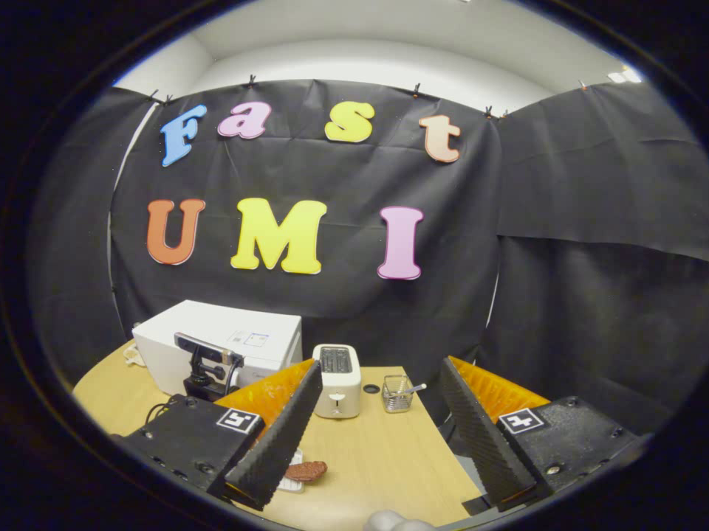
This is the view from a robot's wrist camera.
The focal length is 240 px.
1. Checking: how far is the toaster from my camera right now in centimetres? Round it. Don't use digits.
Forty-six centimetres.
